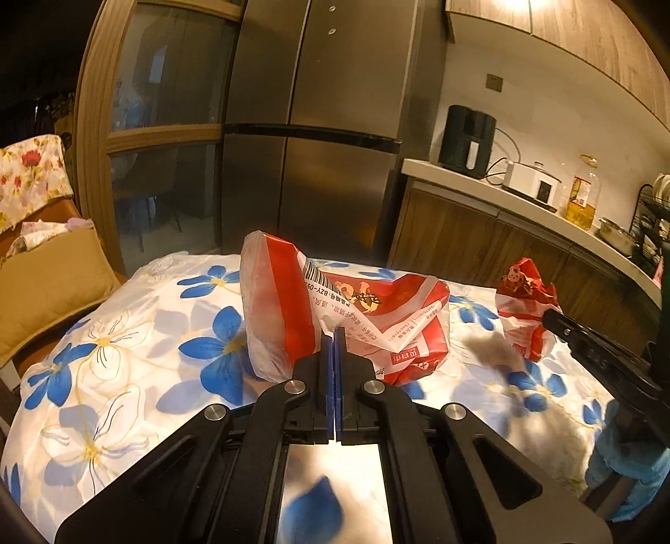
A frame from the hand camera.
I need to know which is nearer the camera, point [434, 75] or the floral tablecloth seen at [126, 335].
the floral tablecloth seen at [126, 335]

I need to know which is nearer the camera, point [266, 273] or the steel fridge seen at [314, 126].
point [266, 273]

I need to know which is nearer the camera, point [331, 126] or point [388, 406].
point [388, 406]

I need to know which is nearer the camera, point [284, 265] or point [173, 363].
point [284, 265]

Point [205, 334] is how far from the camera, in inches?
about 8.5 inches

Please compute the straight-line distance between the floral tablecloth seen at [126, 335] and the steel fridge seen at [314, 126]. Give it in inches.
about 29.6 inches

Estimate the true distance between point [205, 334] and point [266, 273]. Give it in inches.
about 5.4 inches

